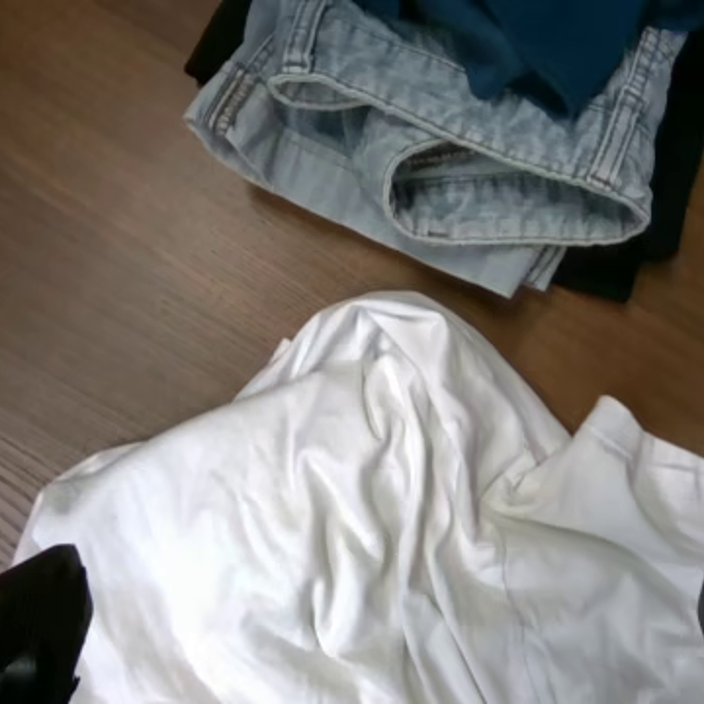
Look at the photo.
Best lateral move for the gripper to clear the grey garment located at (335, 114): right.
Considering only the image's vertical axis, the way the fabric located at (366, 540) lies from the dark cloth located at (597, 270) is down.
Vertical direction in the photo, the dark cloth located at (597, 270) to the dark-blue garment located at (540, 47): up.
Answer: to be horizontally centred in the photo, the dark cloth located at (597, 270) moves left.
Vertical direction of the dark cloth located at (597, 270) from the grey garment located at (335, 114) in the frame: down
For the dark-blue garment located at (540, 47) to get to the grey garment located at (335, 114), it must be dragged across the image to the left.
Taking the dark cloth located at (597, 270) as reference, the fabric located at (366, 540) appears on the left side in the photo.
